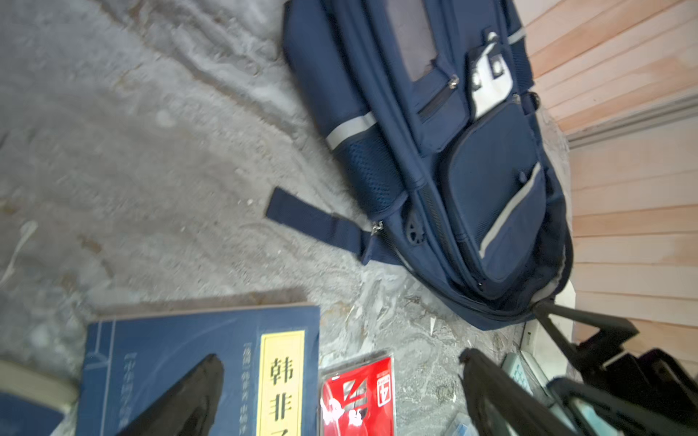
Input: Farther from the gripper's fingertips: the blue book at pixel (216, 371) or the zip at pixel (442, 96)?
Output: zip
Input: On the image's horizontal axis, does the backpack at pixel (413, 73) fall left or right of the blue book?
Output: right
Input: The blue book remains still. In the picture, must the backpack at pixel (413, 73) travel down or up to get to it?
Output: down
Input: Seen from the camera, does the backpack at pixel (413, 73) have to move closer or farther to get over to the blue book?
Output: closer
